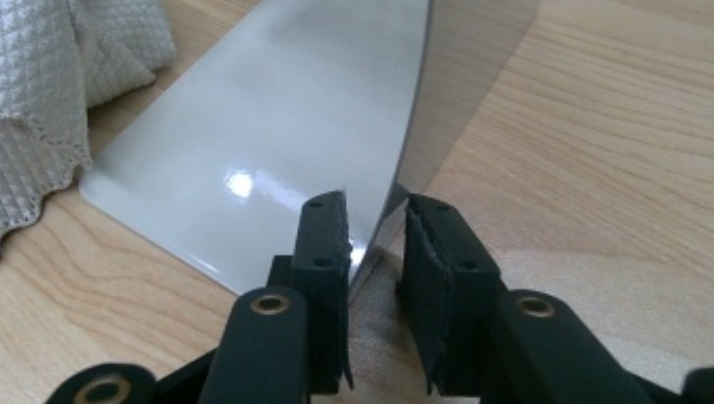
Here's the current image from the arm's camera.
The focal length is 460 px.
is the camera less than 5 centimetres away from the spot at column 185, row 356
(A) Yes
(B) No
(B)
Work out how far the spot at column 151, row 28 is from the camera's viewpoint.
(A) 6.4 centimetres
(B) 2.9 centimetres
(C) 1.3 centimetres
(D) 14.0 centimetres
(D)
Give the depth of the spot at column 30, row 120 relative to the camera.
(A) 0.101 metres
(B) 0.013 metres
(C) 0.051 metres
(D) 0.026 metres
(A)
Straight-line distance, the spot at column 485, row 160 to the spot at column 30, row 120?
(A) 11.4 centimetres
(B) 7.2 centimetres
(A)
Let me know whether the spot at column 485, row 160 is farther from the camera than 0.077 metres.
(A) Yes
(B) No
(A)
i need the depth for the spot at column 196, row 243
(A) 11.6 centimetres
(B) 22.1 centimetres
(A)
